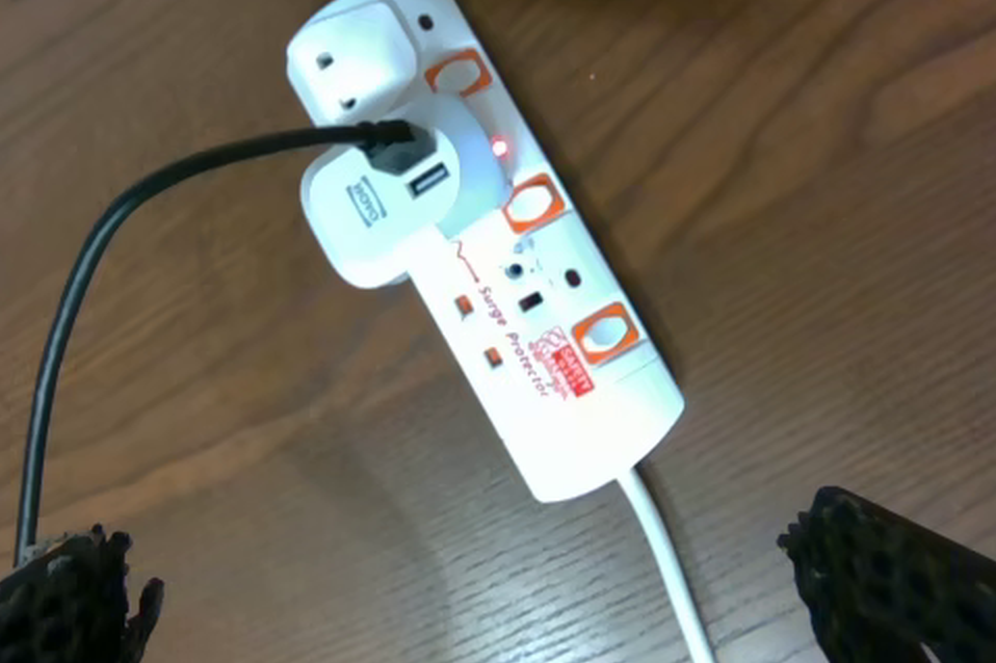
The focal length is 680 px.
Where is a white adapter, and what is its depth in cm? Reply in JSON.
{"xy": [464, 221], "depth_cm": 22.1}
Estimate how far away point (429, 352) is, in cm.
28.5
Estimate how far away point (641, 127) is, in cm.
25.7
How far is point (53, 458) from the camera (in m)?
0.337
